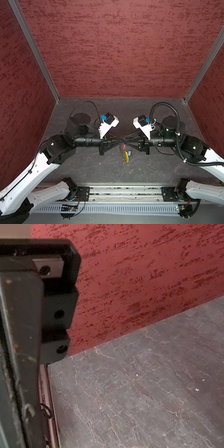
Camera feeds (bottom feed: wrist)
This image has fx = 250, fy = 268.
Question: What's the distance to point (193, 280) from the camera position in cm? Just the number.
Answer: 80.2

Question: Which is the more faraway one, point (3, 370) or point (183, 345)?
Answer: point (183, 345)

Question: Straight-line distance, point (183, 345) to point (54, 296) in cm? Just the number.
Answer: 57.3

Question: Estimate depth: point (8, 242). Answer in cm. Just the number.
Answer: 11.7

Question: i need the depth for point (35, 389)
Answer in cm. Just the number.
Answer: 9.1

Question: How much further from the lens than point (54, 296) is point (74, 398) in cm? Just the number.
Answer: 46.4

